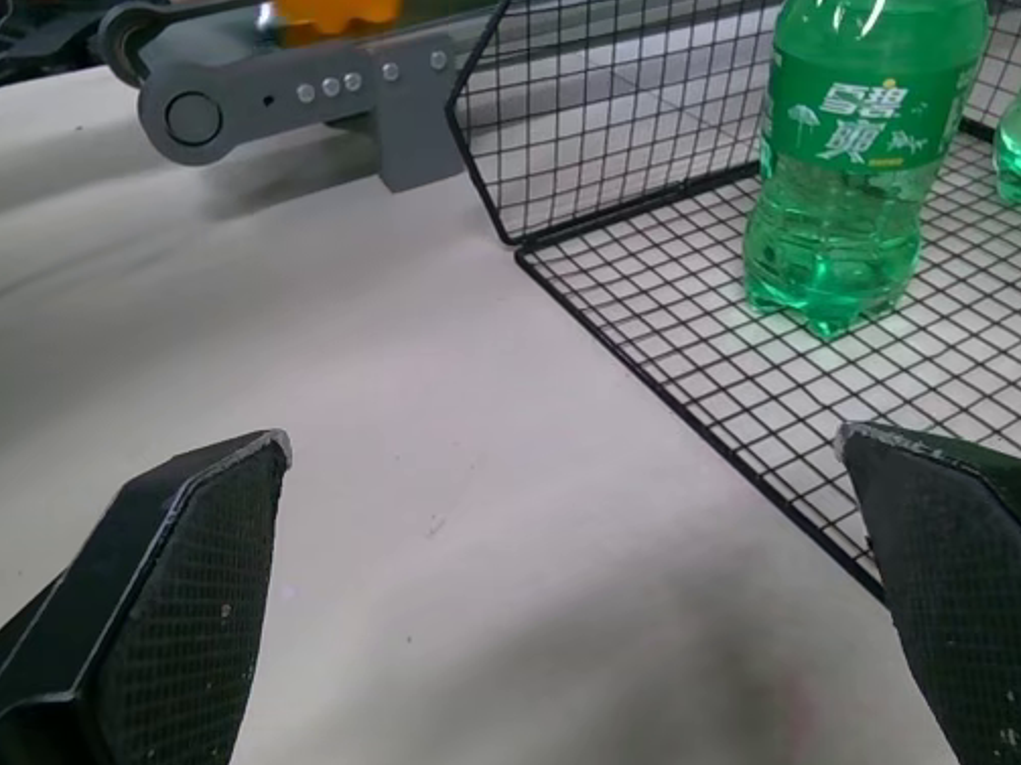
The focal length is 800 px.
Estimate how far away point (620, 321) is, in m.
0.31
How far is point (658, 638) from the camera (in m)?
0.20
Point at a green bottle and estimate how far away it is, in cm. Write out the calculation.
Location: (871, 132)
Endpoints: (764, 110), (953, 137)
Size in the image = sqrt((953 - 764)^2 + (137 - 110)^2) = 191 px
Real size ≈ 5.8 cm
Depth = focal length * real size / size in the image = 800 * 5.8 / 191 = 24.3 cm
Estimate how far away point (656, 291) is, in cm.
32.1
